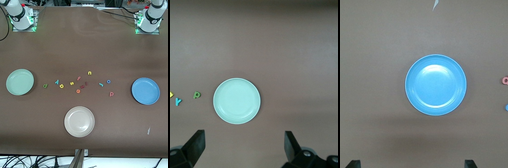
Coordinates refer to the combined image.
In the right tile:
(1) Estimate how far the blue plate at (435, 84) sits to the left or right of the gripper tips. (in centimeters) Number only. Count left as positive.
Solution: -4.8
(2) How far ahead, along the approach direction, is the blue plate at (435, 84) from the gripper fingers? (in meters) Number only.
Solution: 0.427
